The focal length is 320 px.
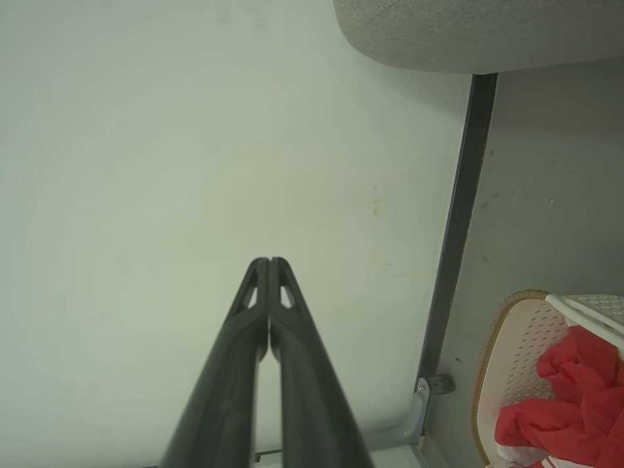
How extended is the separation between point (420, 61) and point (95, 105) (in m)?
0.476

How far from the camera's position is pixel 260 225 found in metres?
0.616

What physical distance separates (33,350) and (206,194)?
492 millimetres

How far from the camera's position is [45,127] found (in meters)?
0.470

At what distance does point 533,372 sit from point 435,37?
48.7 cm

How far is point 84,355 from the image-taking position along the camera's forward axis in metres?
0.615

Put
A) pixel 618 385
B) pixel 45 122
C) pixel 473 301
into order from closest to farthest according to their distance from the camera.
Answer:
pixel 618 385 < pixel 45 122 < pixel 473 301

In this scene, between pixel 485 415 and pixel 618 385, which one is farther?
pixel 485 415

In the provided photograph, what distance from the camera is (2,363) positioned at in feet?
1.882

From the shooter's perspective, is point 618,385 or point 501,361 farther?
point 501,361

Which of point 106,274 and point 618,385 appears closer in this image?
point 618,385

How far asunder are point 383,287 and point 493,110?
1.322 ft

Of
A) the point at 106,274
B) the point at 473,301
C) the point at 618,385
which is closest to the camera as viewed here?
the point at 618,385

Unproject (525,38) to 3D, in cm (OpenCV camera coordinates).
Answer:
(19.0, -17.4, 30.8)

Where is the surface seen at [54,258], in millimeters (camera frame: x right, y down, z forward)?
(-469, 43, 538)

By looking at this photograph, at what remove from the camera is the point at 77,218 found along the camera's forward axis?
52.7 cm

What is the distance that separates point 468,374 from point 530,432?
1.015 feet

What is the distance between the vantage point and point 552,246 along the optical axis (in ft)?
1.774

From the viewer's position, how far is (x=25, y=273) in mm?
532

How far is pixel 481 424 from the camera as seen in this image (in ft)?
1.641

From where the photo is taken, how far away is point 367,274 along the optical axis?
71.6cm

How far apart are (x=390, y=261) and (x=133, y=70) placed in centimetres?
59.0

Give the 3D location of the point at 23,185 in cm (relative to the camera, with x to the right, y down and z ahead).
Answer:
(-47.6, -8.2, 48.7)
